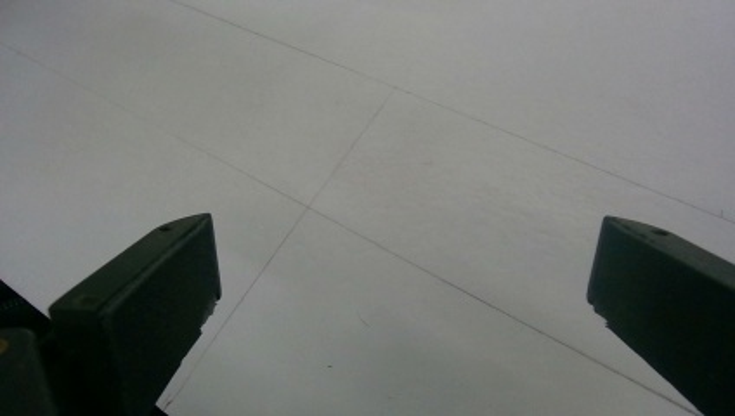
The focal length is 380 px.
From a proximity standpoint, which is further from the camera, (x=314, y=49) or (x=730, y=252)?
(x=314, y=49)

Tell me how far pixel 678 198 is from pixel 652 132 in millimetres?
40

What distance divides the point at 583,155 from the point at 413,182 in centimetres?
9.2

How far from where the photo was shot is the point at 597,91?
219mm

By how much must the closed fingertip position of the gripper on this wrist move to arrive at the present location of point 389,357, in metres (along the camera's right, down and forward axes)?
(0.001, 0.058, 0.050)

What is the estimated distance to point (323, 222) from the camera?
0.630 ft

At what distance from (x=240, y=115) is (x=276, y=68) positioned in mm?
41

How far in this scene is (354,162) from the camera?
0.21 metres

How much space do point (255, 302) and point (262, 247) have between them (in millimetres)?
28

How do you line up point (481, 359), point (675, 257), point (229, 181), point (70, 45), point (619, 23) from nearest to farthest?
point (675, 257) → point (481, 359) → point (229, 181) → point (619, 23) → point (70, 45)

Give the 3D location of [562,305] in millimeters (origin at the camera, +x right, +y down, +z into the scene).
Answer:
(87, 44, 167)

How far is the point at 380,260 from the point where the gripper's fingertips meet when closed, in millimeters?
72

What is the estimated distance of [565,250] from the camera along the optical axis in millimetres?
178

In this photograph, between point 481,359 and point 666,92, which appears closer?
point 481,359

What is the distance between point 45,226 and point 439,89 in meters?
0.23

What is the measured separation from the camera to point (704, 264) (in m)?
0.06

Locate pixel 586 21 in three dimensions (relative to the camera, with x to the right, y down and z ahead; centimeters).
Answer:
(14.3, -12.1, 24.4)

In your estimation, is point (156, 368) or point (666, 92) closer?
point (156, 368)

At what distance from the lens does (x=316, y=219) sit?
0.19 meters

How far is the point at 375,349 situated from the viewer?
16.4 centimetres

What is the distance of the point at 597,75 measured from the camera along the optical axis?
223mm

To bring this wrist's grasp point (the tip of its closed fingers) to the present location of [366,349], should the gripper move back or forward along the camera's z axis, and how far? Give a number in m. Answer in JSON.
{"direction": "forward", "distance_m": 0.052}

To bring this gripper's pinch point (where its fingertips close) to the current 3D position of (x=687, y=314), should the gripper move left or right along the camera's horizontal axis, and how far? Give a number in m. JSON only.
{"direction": "right", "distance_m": 0.043}

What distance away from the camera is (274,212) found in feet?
0.64

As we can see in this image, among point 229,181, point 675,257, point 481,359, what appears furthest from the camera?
point 229,181

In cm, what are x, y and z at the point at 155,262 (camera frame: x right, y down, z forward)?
(-3.9, 1.0, 6.9)

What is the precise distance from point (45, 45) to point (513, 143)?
32.0cm
